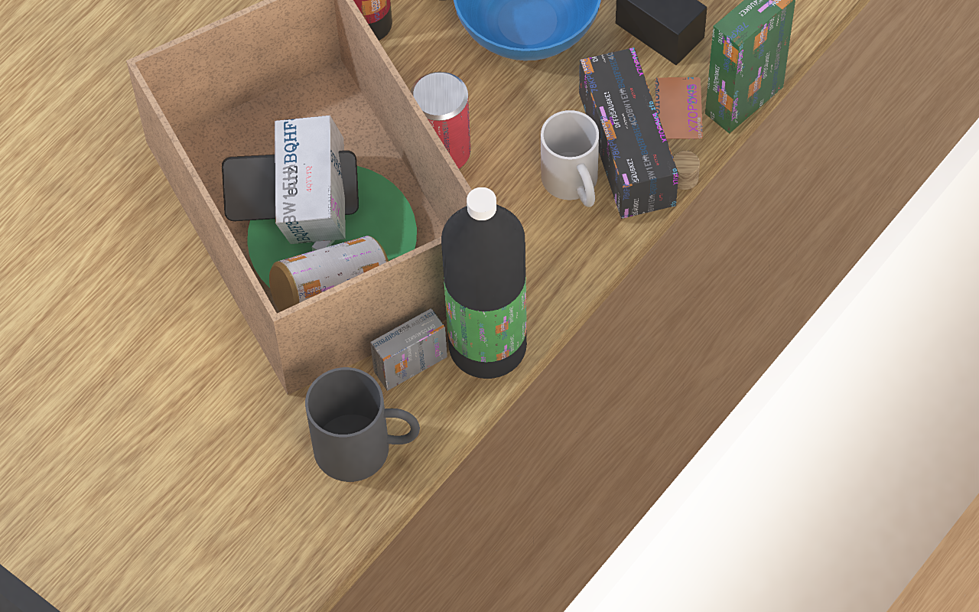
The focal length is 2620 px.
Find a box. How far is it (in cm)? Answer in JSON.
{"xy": [408, 349], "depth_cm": 286.4}
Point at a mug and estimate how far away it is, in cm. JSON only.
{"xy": [570, 156], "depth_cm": 305.6}
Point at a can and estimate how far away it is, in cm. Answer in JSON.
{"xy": [446, 112], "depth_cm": 294.8}
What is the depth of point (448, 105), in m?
2.95
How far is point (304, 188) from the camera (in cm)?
293.5
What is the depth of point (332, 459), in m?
2.82
